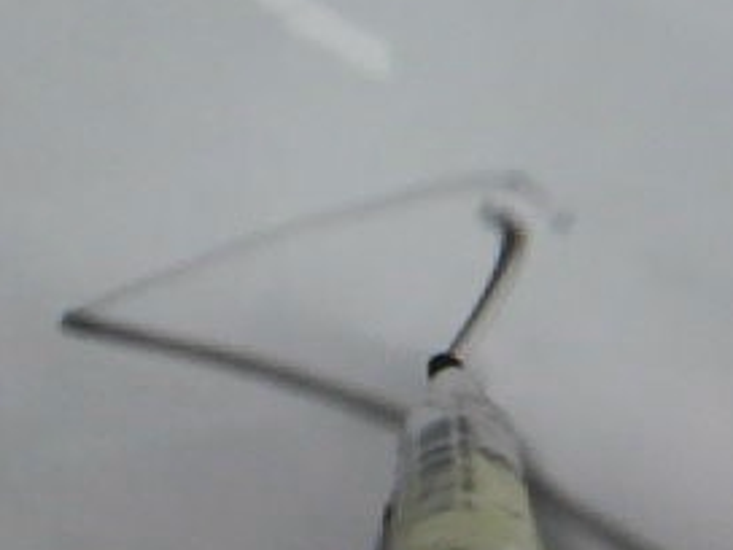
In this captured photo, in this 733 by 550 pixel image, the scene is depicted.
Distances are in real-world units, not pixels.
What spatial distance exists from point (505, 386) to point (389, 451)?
0.069 feet

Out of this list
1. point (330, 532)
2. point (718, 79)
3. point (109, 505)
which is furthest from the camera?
point (109, 505)

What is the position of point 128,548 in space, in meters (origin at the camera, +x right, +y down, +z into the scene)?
(-0.038, 0.044, 0.213)

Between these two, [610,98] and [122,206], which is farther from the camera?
[122,206]

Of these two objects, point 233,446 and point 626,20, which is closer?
point 626,20

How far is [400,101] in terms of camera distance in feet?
0.598

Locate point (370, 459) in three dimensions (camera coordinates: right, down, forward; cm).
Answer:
(0.1, 2.7, 18.9)

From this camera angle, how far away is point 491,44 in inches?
6.88

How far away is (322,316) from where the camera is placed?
0.628 ft

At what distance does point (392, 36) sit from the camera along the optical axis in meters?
0.182

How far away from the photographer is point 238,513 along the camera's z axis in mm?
202

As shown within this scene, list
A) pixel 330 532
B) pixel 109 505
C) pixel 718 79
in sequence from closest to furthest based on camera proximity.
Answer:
pixel 718 79 < pixel 330 532 < pixel 109 505

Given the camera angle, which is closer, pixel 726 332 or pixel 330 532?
pixel 726 332

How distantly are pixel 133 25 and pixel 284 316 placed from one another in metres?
0.050

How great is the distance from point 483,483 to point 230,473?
96 mm

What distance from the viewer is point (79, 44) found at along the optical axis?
0.209 meters

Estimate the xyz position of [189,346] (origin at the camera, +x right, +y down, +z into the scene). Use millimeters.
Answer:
(-27, 11, 203)

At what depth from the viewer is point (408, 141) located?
182mm

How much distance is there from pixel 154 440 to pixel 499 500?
108 mm

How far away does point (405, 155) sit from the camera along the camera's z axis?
0.182 m

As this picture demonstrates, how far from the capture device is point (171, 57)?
0.201 metres

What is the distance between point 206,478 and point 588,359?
6.6cm

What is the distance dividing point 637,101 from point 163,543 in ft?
0.336
